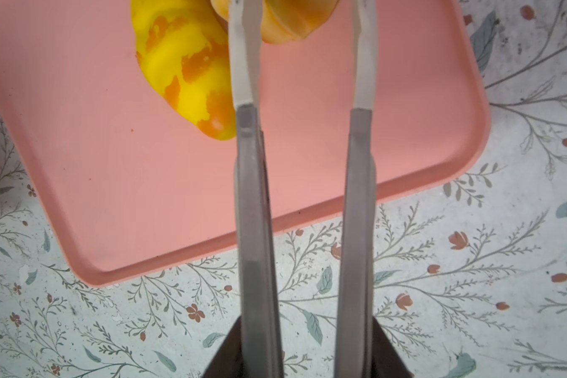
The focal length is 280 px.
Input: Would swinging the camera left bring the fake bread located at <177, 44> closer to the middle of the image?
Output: Yes.
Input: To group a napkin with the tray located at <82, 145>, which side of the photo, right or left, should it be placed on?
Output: Left.
